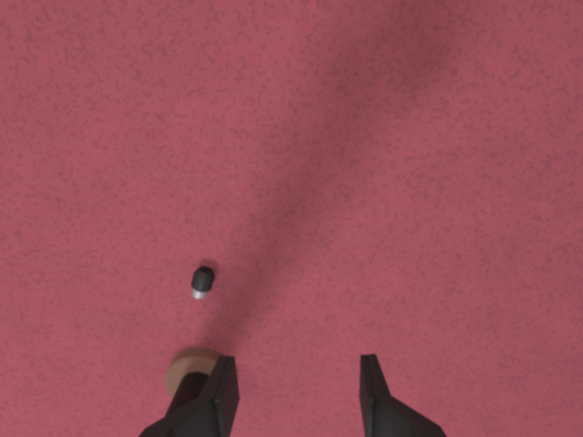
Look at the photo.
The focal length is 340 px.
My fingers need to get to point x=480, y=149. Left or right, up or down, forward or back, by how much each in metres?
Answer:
Point x=480, y=149 is 0.178 meters to the right, 0.067 meters up and 0.251 meters forward.
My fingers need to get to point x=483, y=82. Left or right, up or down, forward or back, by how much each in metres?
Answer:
Point x=483, y=82 is 0.170 meters to the right, 0.131 meters up and 0.250 meters forward.
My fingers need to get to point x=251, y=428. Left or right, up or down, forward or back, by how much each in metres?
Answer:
Point x=251, y=428 is 0.087 meters to the left, 0.332 meters down and 0.252 meters forward.
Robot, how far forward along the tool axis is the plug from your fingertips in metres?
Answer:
That'd be 0.224 meters.
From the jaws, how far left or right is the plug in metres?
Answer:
0.121 meters to the left.
